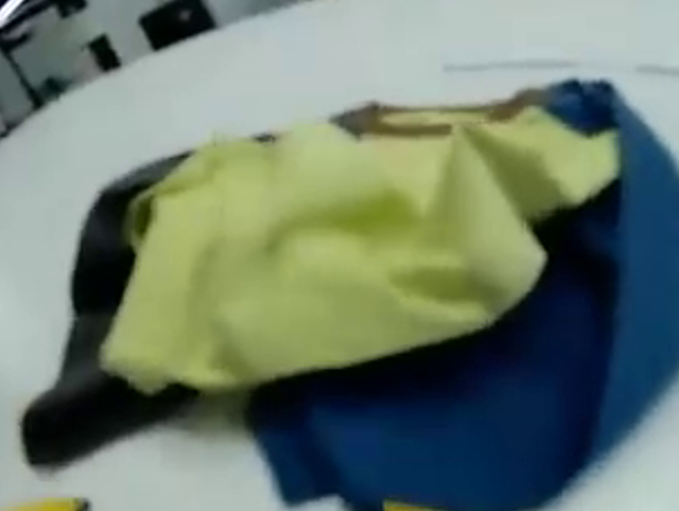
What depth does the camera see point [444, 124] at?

30.4 centimeters

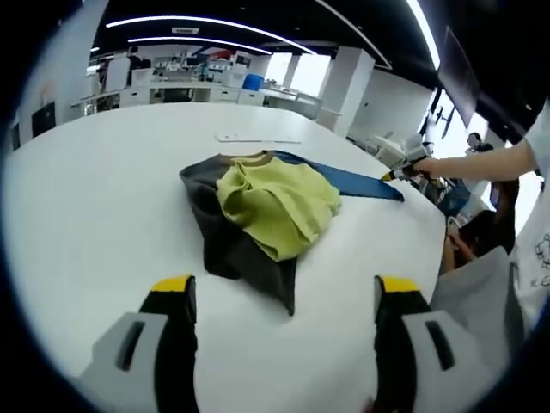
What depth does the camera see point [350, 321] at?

16.6 centimeters

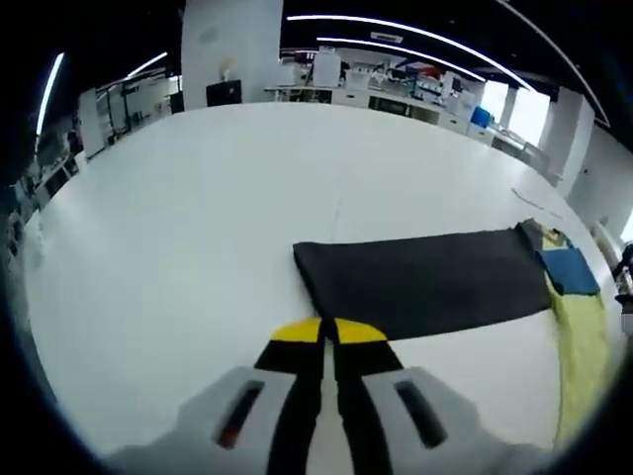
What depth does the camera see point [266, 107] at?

74.4 centimeters

